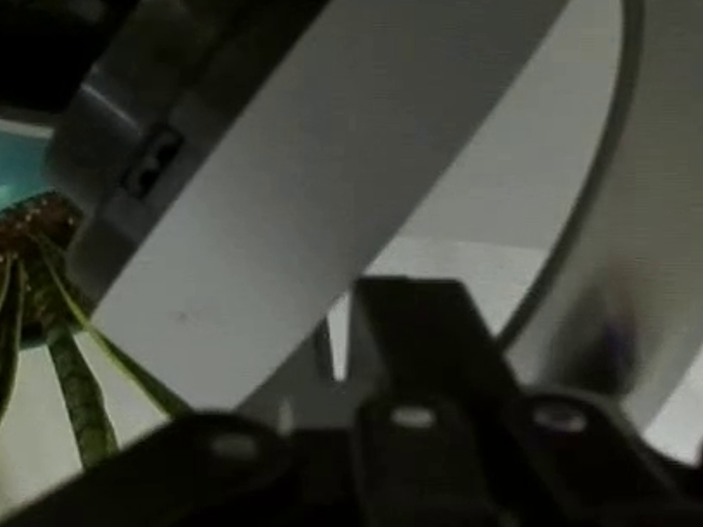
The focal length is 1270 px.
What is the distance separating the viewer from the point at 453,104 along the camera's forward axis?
7.62 inches

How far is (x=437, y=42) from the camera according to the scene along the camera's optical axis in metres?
0.193

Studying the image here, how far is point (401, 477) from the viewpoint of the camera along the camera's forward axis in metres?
0.117

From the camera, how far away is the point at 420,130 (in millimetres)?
193

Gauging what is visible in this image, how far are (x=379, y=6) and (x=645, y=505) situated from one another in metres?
0.103

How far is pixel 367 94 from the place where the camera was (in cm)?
19.2

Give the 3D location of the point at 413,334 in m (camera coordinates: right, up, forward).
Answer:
(0.007, -0.008, 0.152)

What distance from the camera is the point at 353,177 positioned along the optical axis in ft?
0.634

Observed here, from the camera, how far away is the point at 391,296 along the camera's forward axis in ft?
0.534

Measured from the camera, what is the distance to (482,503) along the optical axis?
10.9cm

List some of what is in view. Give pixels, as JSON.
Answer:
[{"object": "handle", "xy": [688, 161]}]

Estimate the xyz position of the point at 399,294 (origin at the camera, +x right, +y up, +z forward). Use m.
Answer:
(0.006, -0.004, 0.163)
